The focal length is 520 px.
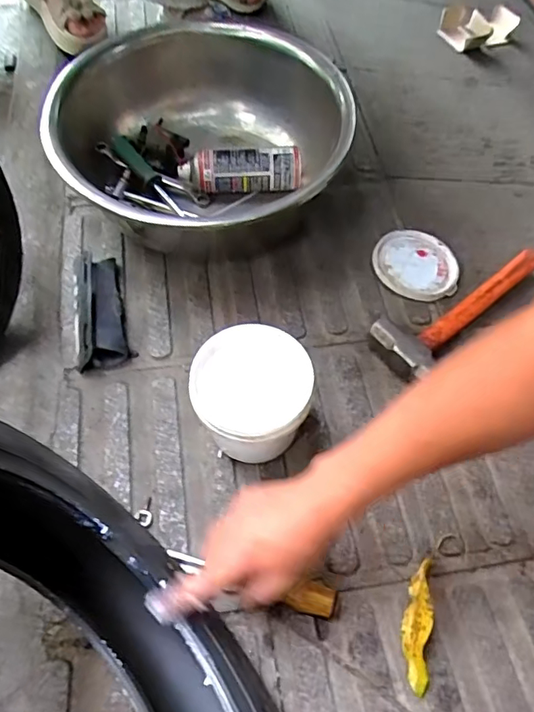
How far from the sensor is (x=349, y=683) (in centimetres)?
49.0

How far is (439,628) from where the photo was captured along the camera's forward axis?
520 millimetres

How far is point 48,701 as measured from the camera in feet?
1.569

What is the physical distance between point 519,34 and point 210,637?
1.388m

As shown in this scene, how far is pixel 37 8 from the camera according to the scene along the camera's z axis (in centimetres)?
96.5

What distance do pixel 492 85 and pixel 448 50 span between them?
13.2cm

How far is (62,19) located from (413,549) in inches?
40.72

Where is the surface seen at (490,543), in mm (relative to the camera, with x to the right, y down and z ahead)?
(247, 207, 572)

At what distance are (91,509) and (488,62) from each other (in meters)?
1.219

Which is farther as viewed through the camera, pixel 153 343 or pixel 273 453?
pixel 153 343

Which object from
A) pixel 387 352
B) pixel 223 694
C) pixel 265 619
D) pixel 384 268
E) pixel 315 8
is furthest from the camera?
pixel 315 8

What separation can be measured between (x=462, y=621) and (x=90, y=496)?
390 mm

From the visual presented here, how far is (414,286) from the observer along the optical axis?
746 mm

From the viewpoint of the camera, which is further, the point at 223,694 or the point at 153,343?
the point at 153,343

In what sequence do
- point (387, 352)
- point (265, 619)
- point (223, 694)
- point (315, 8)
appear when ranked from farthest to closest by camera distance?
point (315, 8) > point (387, 352) > point (265, 619) > point (223, 694)

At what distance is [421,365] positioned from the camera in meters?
0.635

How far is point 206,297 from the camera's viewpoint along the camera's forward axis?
0.726m

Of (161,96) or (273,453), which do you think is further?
(161,96)

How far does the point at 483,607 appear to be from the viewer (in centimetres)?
53.4

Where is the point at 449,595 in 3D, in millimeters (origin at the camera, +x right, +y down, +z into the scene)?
(191, 251, 542)

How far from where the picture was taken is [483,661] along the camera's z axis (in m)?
0.503

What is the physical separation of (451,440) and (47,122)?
0.617 m

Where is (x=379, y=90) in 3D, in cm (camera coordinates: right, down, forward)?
(20.9, -49.5, 96.3)
